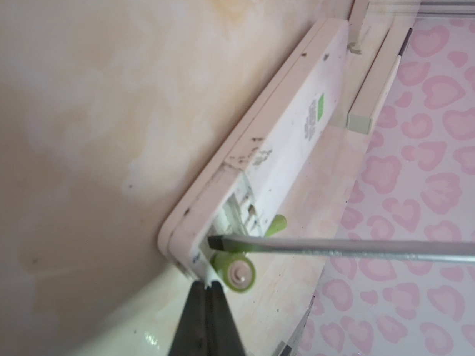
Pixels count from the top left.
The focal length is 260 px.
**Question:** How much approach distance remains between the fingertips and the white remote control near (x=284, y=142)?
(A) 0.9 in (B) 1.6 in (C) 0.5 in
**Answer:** (B)

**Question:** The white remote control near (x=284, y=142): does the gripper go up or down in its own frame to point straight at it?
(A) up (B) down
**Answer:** (A)

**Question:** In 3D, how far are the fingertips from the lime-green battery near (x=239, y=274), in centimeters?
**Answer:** 1.6 cm

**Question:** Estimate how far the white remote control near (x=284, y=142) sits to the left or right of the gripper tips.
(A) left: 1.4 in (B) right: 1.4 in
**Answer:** (B)

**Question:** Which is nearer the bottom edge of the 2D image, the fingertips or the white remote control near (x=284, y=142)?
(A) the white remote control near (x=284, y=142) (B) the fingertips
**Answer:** (B)

